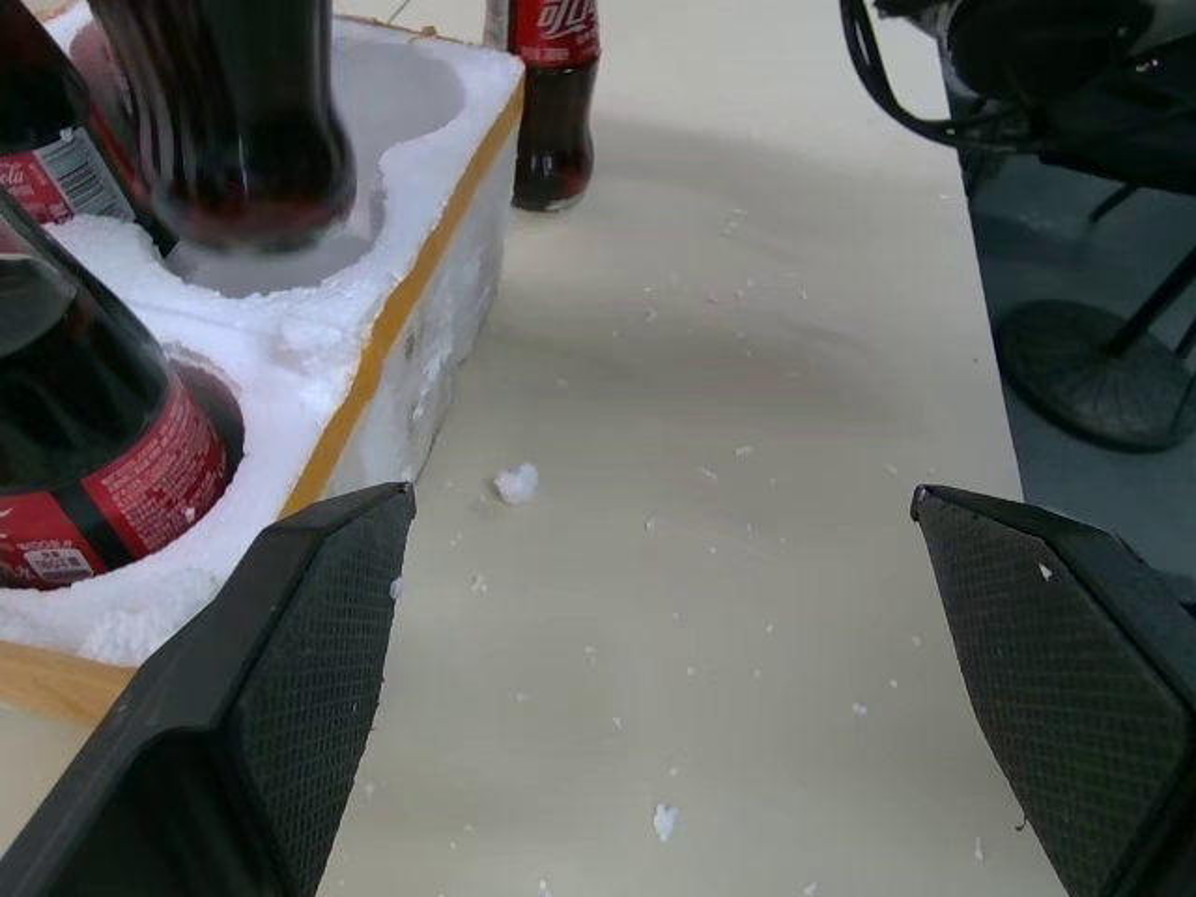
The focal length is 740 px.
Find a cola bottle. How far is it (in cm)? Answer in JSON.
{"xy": [243, 144], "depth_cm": 18.3}
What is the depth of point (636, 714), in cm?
22.8
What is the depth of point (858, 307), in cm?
35.8
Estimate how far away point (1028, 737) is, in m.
0.076
